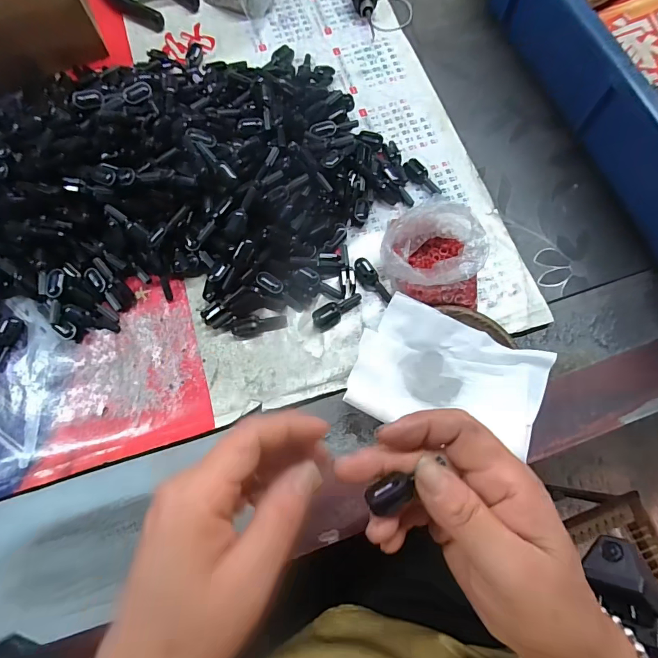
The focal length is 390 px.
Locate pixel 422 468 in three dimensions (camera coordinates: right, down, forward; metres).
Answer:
(0.045, 0.067, 0.190)

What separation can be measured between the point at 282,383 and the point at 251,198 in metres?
0.14

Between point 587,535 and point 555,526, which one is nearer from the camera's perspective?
point 555,526

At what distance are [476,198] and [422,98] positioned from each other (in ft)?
0.40

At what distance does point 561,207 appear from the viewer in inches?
13.89

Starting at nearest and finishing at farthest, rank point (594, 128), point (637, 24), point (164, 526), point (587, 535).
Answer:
1. point (164, 526)
2. point (594, 128)
3. point (637, 24)
4. point (587, 535)

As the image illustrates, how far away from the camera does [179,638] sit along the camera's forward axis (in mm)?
147

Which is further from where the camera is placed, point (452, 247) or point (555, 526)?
point (452, 247)

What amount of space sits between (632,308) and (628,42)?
0.29 meters

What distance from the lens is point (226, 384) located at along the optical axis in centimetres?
30.2

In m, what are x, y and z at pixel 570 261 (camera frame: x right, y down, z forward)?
(0.205, -0.057, 0.334)

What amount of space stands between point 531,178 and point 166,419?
1.232ft

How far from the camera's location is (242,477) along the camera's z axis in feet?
0.57

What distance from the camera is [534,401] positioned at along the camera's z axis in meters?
0.27

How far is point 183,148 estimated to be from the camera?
12.04 inches

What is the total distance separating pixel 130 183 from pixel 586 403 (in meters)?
0.38

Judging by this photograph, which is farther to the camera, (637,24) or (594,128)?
(637,24)

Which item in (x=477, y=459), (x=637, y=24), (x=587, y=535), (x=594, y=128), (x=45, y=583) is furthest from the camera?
(x=587, y=535)

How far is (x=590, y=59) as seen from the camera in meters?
0.32

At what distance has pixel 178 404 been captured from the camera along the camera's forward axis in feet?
0.97

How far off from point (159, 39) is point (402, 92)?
0.26 metres

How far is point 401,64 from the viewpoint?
401 millimetres

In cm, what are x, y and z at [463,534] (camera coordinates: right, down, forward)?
(6.0, 9.3, 17.7)
